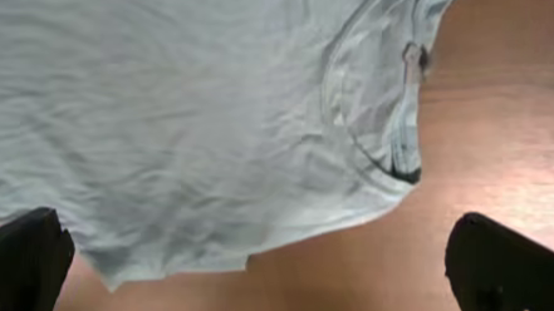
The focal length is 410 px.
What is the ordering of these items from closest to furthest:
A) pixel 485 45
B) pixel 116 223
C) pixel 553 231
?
pixel 485 45 < pixel 553 231 < pixel 116 223

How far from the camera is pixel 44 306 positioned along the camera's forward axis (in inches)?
3.49

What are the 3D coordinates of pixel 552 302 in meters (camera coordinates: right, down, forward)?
(0.044, 0.024, 0.069)

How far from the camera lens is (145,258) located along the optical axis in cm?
42.6

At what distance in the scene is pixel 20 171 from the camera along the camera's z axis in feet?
1.343

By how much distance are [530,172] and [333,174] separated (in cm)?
15.7

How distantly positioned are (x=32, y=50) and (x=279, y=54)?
0.752 ft

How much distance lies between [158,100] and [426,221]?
0.849ft

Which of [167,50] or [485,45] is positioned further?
[167,50]

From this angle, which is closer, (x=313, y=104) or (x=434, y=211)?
(x=313, y=104)

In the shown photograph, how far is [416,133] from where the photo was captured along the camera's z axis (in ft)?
1.104

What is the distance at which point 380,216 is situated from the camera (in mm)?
370

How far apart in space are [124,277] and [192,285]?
72 mm

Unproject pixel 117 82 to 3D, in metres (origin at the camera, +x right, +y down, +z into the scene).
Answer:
(-0.144, -0.066, 0.357)

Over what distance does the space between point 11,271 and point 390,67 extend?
0.295 m

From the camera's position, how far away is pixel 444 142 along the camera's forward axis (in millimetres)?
337

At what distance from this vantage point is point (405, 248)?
381 mm

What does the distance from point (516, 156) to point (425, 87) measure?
0.306ft

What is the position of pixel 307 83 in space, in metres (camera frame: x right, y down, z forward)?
(0.024, -0.060, 0.333)

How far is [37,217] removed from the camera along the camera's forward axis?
3.38 inches

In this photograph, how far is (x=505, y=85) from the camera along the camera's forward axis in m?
0.313

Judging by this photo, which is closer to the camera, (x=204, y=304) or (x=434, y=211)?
(x=434, y=211)

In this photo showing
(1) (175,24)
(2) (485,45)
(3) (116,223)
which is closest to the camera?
(2) (485,45)
